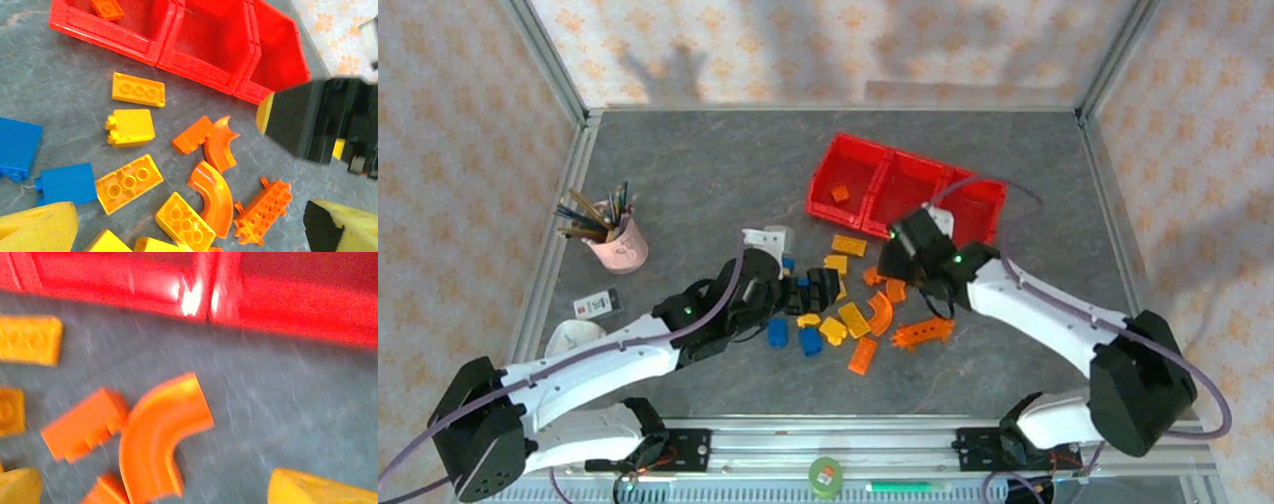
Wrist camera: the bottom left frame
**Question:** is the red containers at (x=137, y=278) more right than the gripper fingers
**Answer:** nope

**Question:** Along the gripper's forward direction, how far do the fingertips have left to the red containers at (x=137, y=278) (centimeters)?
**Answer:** 10.1

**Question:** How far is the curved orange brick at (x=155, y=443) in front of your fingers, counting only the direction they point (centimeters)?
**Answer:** 7.0

